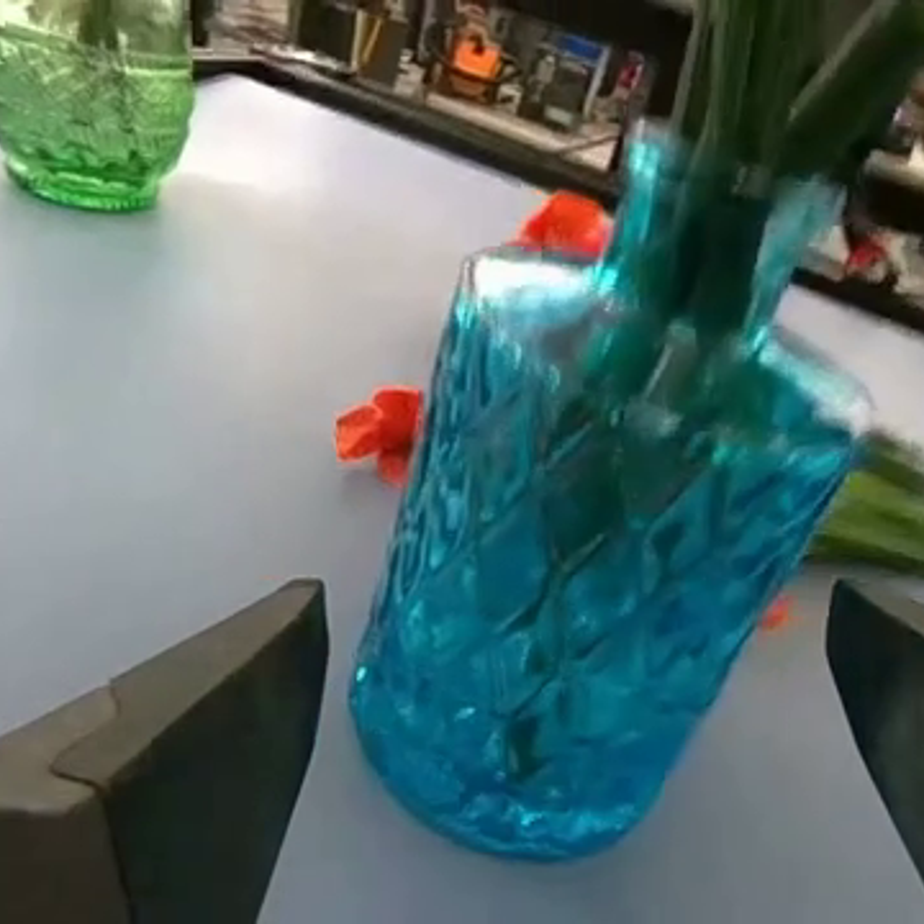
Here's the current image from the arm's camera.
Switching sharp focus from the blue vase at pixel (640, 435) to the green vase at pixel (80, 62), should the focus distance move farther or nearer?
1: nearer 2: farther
2
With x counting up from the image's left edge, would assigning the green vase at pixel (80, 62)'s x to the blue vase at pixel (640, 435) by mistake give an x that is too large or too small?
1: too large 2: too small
2
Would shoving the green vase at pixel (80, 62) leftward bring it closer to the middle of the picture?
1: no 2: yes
1
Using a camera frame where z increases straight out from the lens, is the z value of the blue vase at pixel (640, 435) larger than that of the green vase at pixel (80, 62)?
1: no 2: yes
1
